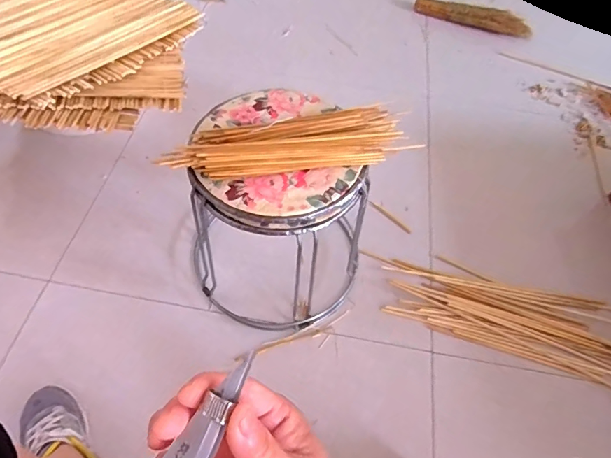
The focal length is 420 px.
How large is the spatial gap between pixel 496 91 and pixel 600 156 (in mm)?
350

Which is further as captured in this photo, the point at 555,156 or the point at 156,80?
the point at 555,156

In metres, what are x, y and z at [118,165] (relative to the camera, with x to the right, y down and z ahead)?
(-0.471, -0.160, 1.053)

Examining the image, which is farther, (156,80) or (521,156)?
(521,156)

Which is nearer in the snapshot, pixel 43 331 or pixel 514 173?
pixel 43 331

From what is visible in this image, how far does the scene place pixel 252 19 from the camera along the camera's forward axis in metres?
1.464

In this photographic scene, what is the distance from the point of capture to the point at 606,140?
3.968 ft

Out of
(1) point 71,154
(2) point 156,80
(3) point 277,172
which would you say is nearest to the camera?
(3) point 277,172

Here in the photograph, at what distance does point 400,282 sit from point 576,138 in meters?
0.737

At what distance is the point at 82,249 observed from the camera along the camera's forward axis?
3.029 ft

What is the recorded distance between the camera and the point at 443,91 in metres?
1.329

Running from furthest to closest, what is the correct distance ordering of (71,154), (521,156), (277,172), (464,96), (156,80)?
(464,96), (521,156), (71,154), (156,80), (277,172)

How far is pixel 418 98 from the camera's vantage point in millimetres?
1250

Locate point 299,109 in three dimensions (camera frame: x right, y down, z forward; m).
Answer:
(-0.011, -0.205, 0.726)

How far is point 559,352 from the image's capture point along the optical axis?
0.847 metres

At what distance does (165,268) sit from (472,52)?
1214 millimetres

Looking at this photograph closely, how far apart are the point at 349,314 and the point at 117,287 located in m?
0.494

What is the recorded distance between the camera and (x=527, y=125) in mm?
1253

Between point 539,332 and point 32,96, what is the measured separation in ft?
3.689

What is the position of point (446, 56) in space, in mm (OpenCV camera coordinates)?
(462, -567, 1403)

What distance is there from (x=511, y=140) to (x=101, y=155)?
3.692 ft

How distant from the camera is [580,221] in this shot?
3.626ft

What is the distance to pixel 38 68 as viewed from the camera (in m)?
0.889
